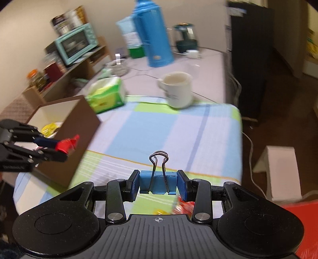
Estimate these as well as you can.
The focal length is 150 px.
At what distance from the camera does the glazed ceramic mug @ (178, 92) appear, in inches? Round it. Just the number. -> 15
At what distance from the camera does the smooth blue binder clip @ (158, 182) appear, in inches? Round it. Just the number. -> 5
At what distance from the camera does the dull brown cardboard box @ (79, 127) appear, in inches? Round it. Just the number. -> 15
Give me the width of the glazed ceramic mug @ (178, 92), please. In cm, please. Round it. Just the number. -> 8
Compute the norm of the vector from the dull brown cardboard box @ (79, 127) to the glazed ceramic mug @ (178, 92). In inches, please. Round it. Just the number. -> 11
